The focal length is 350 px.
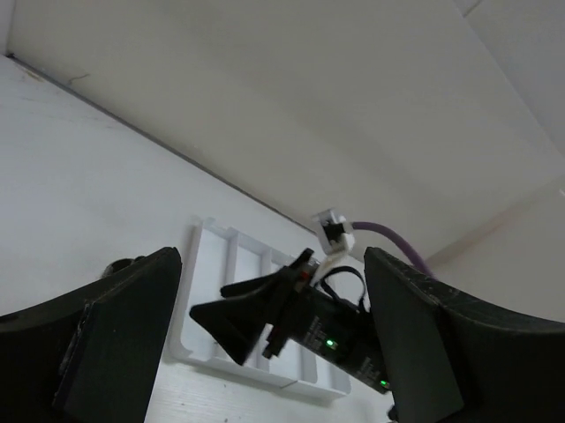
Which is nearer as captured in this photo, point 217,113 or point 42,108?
point 42,108

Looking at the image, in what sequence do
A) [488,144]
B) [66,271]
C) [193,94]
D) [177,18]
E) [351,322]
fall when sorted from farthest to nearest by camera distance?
1. [488,144]
2. [193,94]
3. [177,18]
4. [66,271]
5. [351,322]

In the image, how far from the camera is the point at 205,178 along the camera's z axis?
30.40 inches

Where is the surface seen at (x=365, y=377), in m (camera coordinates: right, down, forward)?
(0.074, 0.149, 0.318)

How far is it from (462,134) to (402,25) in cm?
29.4

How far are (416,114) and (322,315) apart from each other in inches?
22.39

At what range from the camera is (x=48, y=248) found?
18.34 inches

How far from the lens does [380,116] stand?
732 millimetres

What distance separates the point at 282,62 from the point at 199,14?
0.16m

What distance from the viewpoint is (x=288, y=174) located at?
2.727 feet

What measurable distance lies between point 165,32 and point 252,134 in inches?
9.83

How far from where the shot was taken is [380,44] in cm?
62.8

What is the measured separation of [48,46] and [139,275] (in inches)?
27.73

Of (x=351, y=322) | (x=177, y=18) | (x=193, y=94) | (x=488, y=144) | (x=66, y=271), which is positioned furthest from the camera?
(x=488, y=144)

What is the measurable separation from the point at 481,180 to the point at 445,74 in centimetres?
32.7

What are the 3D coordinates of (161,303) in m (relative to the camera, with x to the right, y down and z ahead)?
(-0.045, 0.032, 0.127)

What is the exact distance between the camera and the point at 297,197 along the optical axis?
883 mm

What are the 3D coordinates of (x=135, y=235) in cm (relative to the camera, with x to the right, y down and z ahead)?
(-24.7, 3.1, 56.8)

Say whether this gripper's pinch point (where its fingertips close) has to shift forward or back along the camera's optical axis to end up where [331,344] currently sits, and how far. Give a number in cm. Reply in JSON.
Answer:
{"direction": "forward", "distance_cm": 17.3}

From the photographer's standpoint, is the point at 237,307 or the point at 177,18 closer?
the point at 237,307

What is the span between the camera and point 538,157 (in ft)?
2.71

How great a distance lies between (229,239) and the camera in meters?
0.70

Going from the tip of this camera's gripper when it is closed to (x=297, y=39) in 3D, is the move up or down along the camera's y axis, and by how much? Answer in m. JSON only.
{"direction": "up", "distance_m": 0.336}

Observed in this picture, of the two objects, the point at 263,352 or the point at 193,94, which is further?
the point at 193,94

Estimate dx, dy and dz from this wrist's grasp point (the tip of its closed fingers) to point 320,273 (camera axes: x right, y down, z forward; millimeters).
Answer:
(40, 38, 178)

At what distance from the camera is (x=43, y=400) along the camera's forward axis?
0.07 m

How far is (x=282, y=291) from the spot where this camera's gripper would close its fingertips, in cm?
16.7
